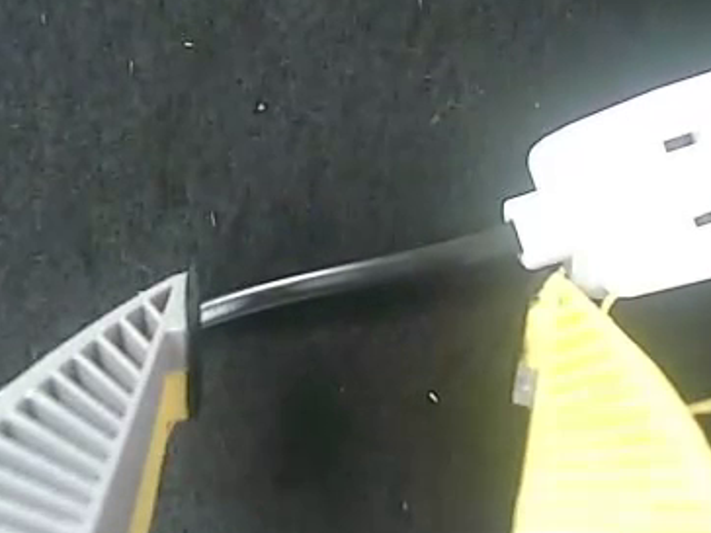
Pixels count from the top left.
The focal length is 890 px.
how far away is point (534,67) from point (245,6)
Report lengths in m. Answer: 0.053 metres.
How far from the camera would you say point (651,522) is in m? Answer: 0.091 metres.
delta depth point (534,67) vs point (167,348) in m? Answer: 0.046 metres.
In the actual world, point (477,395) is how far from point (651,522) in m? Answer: 0.062 metres.
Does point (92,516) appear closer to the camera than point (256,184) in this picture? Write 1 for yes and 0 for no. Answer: 1
